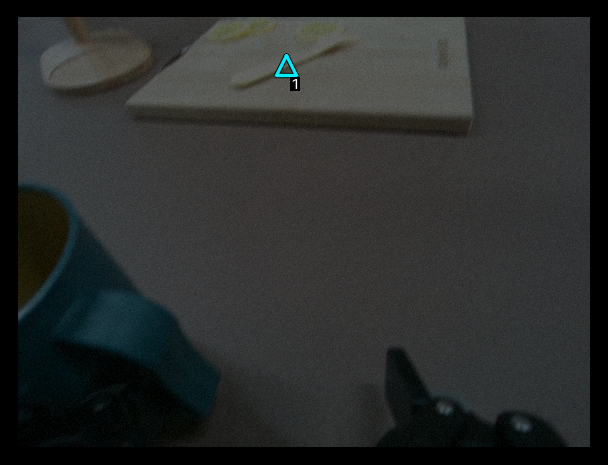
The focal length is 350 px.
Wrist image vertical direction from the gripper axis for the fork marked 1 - Up
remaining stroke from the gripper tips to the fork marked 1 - 21.3 cm
